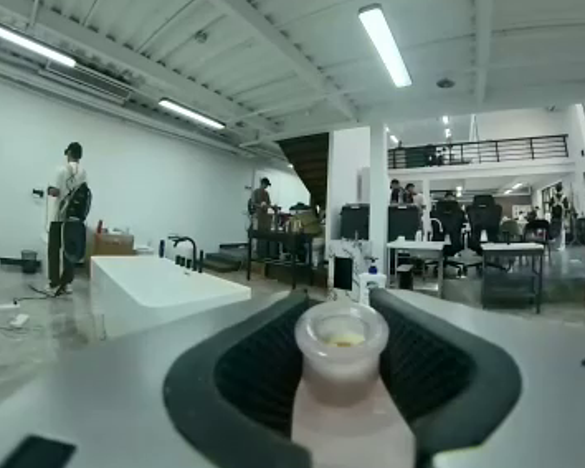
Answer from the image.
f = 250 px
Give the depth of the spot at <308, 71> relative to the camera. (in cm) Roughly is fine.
252 cm.
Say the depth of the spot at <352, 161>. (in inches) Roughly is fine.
194 in.
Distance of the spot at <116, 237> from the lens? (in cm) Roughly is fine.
358 cm.
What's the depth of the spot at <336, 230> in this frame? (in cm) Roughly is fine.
454 cm.
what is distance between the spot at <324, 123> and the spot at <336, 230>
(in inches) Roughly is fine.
77 in.
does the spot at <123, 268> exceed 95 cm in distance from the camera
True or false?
True.
